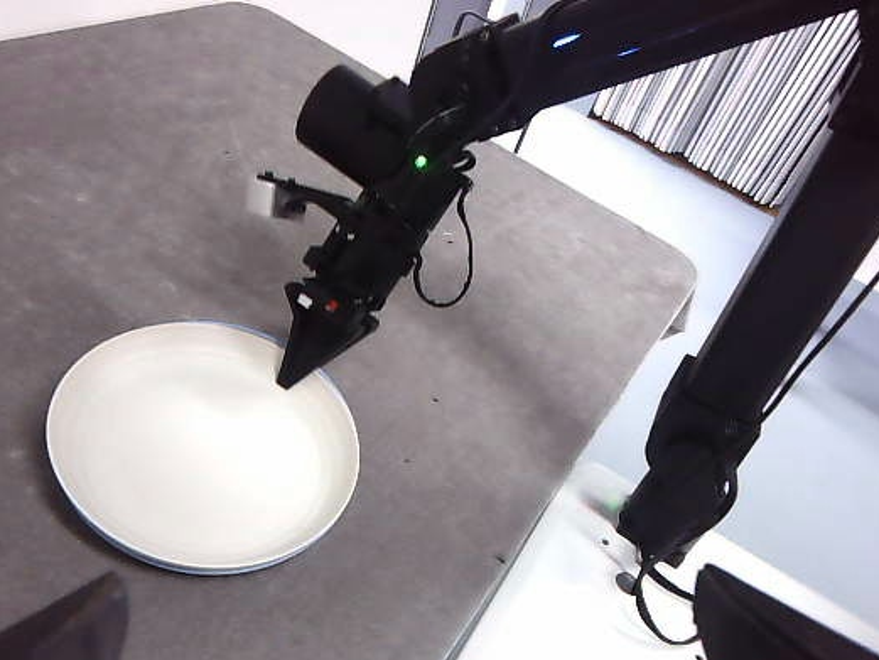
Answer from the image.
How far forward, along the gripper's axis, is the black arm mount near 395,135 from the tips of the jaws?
16.8 in
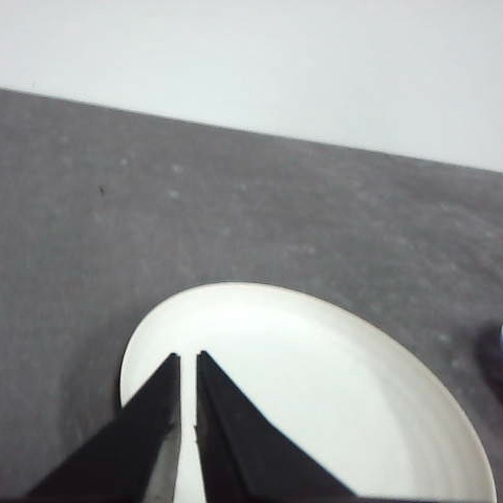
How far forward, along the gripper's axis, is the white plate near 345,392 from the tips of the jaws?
6.0 in
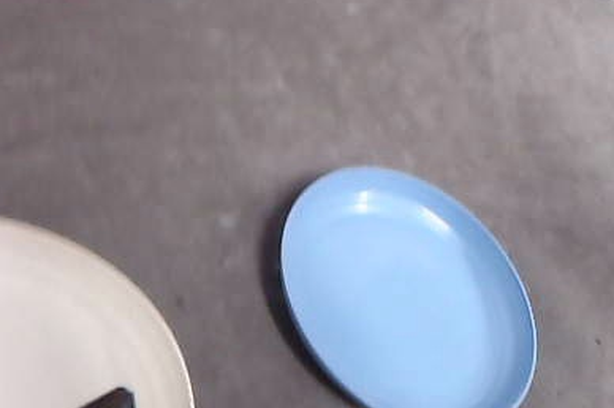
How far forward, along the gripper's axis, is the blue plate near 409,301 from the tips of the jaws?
13.5 in
